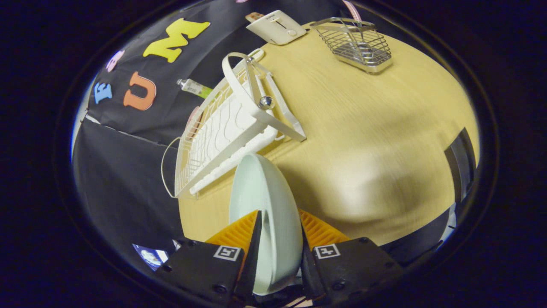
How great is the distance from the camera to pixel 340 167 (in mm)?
143

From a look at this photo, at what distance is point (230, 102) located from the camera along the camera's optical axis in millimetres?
350

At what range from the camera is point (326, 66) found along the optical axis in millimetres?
189

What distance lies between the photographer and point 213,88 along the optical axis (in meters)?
0.695

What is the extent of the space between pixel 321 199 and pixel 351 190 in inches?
1.44

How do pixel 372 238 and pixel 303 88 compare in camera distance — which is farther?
pixel 303 88

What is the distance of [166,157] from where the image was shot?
826 millimetres

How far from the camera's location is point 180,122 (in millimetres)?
816

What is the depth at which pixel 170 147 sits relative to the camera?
87.1 cm

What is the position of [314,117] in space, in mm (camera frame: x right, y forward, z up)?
(52, 182, 64)

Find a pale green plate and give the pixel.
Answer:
[265,201]

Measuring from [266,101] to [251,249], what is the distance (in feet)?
0.459

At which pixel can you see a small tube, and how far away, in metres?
[194,87], 0.417 metres

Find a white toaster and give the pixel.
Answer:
(277, 26)

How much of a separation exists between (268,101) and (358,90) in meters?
0.133

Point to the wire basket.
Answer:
(357, 45)

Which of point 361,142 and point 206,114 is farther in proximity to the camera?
point 206,114

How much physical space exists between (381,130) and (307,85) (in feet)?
0.503

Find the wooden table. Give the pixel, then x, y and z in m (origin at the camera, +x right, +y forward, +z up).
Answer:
(367,141), at (0.101, 0.129, 0.020)

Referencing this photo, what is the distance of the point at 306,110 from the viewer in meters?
0.195

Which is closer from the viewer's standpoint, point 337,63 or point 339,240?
point 339,240

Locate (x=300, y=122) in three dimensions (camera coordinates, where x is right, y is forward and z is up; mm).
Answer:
(33, 195, 57)

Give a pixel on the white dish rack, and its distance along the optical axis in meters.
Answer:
(226, 128), 0.314 meters
